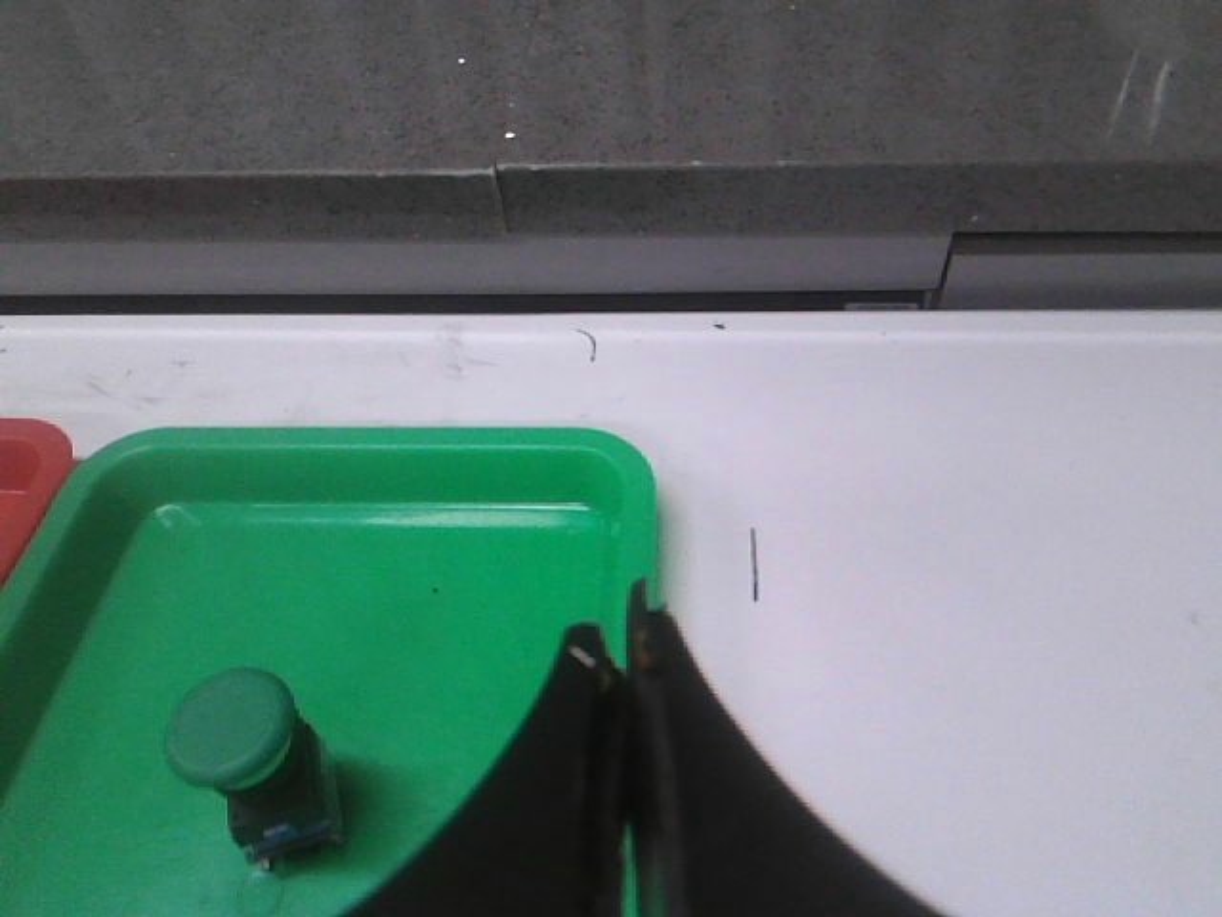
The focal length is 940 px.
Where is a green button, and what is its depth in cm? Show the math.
Pixel: (231, 726)
Opposite edges: (216, 787), (245, 669)
Size in the image = √((245 - 216)² + (787 - 669)²) = 122 px
True size ≈ 3.4 cm
Distance = focal length · true size / size in the image = 940 · 3.4 / 122 = 26.2 cm
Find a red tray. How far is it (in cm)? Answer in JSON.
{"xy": [35, 449], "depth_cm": 42.9}
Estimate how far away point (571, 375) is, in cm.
48.6
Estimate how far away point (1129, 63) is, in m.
0.485
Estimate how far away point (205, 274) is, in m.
0.527
